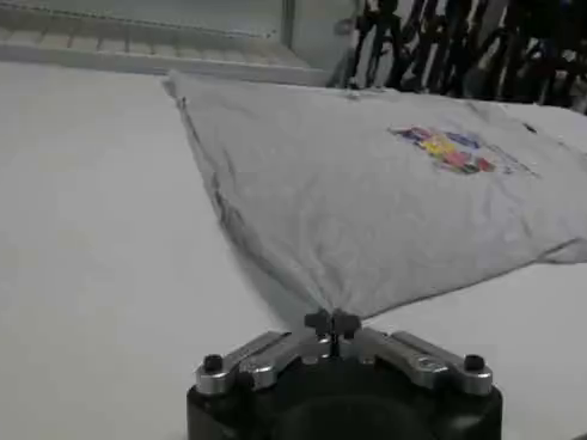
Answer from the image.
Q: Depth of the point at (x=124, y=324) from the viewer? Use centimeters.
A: about 21 cm
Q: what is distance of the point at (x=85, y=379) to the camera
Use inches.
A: about 7 in
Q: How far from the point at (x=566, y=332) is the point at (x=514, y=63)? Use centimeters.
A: about 151 cm
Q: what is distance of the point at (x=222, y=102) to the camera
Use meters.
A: about 0.53 m
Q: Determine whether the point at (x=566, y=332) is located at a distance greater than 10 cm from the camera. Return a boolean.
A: true
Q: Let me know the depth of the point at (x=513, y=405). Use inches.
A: about 8 in
